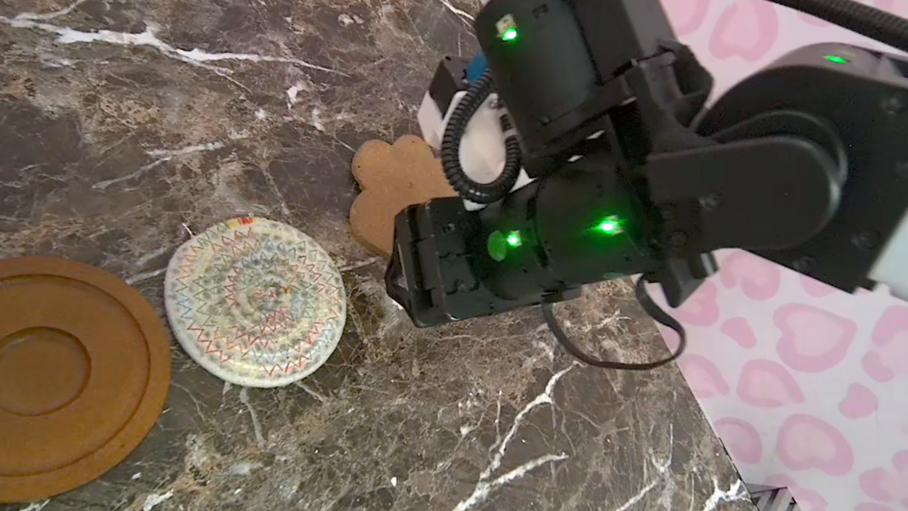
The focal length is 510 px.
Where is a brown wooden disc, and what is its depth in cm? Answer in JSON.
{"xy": [16, 372], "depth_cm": 23.6}
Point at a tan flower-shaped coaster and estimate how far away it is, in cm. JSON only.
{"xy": [399, 177], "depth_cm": 41.6}
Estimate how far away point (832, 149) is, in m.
0.146
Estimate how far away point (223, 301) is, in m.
0.300
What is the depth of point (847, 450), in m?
0.539
